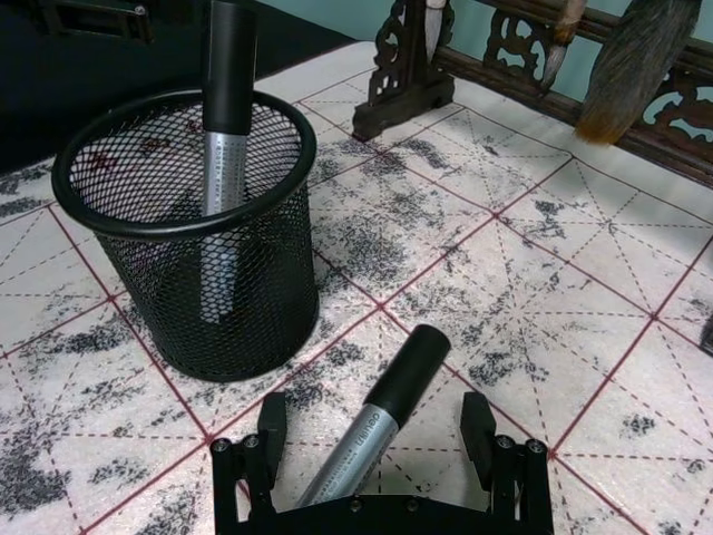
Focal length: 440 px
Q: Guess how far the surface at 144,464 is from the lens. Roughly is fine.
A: 17 cm
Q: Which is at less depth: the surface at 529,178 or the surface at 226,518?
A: The surface at 226,518
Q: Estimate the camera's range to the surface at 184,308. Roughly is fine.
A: 16 cm
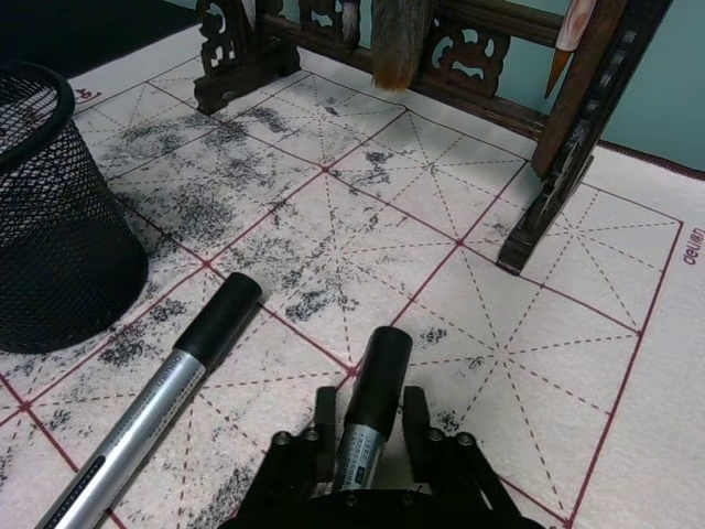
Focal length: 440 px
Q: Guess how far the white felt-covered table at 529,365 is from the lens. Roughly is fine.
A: 20 cm
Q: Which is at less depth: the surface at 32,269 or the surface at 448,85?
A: The surface at 32,269
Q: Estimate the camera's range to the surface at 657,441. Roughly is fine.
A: 18 cm
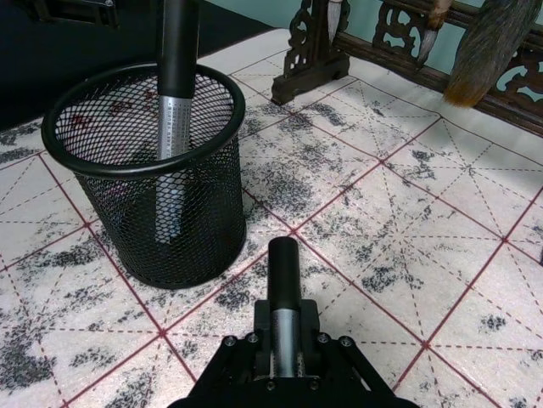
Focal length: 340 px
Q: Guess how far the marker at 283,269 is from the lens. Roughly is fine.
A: 17 cm
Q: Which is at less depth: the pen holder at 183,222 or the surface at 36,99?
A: The pen holder at 183,222
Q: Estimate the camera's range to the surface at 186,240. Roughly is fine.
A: 17 cm
